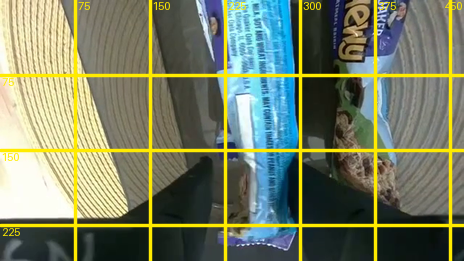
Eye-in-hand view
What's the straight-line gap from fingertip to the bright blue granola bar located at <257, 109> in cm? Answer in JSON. {"result_cm": 3.5}
